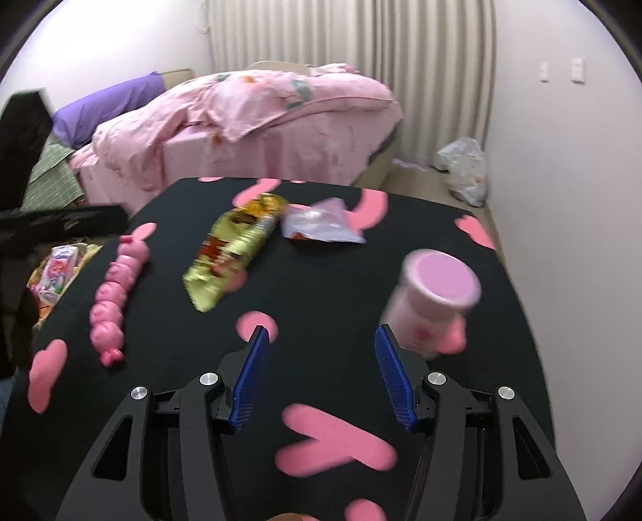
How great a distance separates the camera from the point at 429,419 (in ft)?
0.20

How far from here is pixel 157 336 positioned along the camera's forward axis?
0.545 ft

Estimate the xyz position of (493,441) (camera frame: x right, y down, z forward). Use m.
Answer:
(0.050, 0.051, 0.046)

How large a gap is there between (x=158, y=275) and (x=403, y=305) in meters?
0.23

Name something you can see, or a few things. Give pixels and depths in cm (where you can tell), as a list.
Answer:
- pink quilt [281, 112]: 39.1 cm
- piglet chain [112, 293]
- yellow trash bag [56, 272]
- pink cup [433, 301]: 13.0 cm
- yellow wrapper [232, 248]: 21.3 cm
- white plastic bag [465, 168]: 131.1 cm

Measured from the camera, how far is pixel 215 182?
0.38m

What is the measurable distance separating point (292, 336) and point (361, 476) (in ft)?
0.37

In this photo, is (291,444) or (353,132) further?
(353,132)

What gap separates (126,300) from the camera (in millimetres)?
188

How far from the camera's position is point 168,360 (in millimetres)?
152

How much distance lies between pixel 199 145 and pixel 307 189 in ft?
1.04

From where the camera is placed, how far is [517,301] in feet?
0.70

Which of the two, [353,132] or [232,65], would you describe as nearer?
[353,132]

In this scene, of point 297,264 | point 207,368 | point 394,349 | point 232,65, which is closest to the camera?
point 394,349

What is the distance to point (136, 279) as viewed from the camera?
0.676 feet

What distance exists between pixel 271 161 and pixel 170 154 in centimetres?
31.9

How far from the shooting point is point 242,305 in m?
0.20

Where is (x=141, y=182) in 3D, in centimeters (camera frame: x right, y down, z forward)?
(-50.4, -24.3, 53.0)
